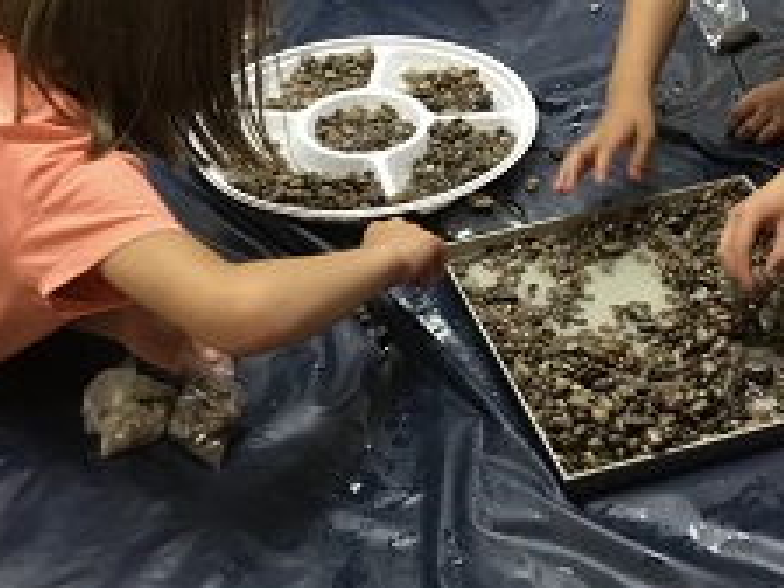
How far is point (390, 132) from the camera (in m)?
1.543
